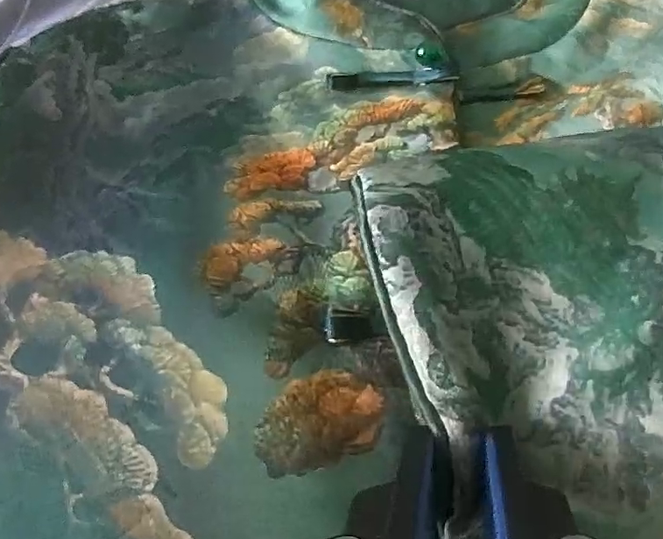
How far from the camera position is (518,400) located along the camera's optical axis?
0.094 m

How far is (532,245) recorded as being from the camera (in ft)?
0.356

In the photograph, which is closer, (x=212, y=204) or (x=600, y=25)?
(x=212, y=204)

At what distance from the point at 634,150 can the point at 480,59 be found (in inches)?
3.16

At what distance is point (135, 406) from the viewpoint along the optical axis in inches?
4.55

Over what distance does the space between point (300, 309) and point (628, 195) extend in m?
0.084

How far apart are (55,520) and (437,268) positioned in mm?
100

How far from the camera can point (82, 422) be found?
0.113 meters

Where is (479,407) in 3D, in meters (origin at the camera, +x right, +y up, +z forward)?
(0.027, -0.025, 0.093)

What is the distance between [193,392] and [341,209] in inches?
2.47

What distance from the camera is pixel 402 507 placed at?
7.9 cm

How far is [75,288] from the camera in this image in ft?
0.448

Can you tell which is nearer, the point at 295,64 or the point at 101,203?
the point at 101,203

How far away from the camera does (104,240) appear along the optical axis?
14.7 cm

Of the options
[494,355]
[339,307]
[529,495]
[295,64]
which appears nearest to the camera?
[529,495]

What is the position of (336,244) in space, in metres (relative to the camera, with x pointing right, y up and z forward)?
(0.001, 0.006, 0.141)

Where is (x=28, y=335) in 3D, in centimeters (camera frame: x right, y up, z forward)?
(-8.2, -1.5, 12.8)

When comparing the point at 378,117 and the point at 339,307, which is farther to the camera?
the point at 378,117

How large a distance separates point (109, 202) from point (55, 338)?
0.047 metres

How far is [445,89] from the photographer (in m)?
0.171

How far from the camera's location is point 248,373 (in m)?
0.121

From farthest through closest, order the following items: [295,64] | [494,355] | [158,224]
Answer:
1. [295,64]
2. [158,224]
3. [494,355]

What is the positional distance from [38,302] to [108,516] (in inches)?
2.50
